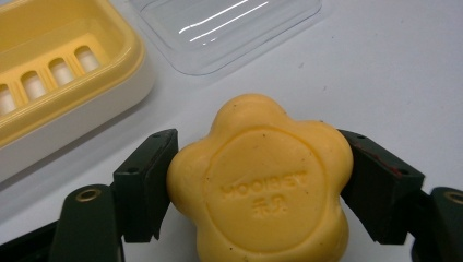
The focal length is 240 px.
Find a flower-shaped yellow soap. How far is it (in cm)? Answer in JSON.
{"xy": [258, 178], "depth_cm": 6.3}
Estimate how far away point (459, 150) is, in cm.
12.3
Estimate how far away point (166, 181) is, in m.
0.076
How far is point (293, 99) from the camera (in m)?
0.142
